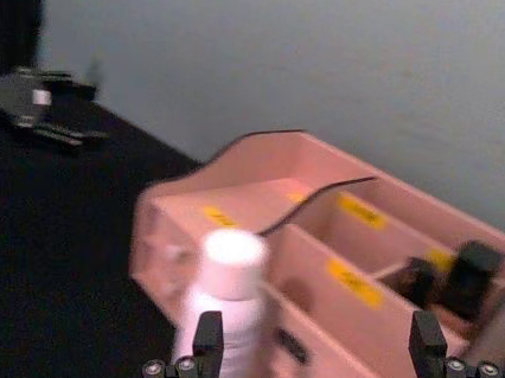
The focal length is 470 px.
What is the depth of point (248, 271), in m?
0.239
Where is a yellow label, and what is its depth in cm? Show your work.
Location: (339, 271)
Opposite edges: (327, 263), (381, 304)
Span in pixels = √((381 - 327)² + (304 - 263)²) = 68 px
Real span ≈ 5.0 cm
Distance = focal length · real span / span in pixels = 470 · 5.0 / 68 = 34.6 cm
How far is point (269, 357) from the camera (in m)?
0.317
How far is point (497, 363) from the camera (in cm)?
34.8
